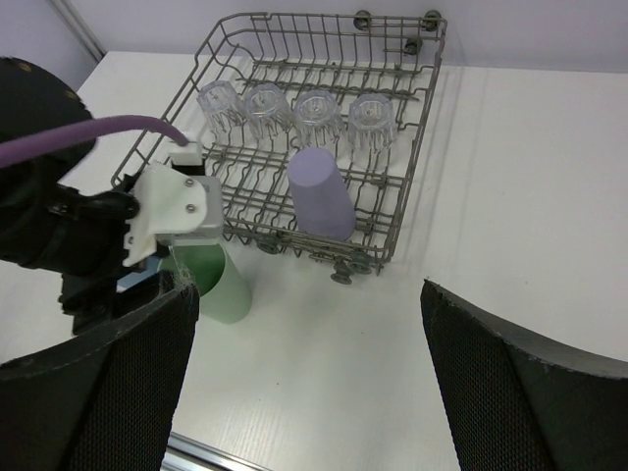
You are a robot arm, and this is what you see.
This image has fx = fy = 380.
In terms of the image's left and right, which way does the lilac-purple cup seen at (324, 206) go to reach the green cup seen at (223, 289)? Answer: Left.
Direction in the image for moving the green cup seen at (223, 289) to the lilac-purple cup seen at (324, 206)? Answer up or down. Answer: Up.
